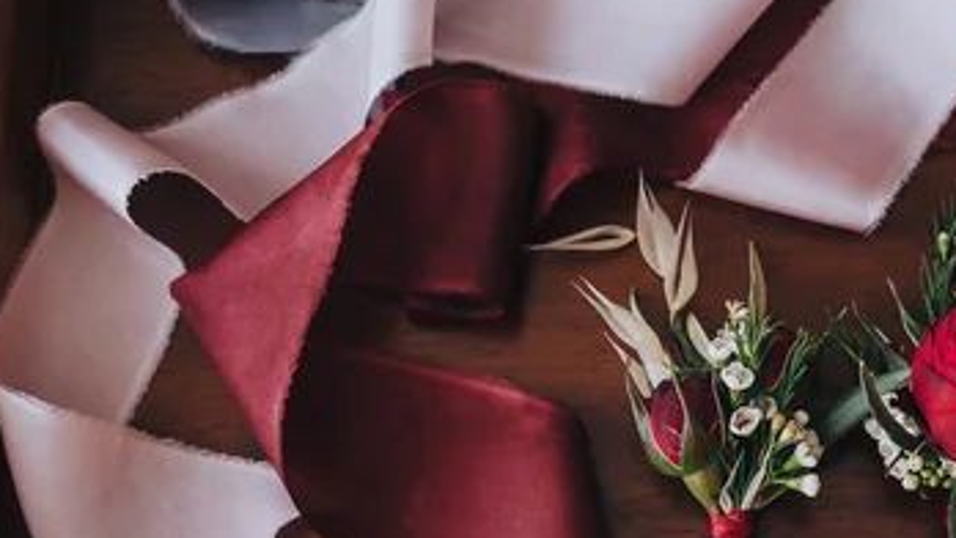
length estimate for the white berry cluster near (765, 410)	5 centimeters
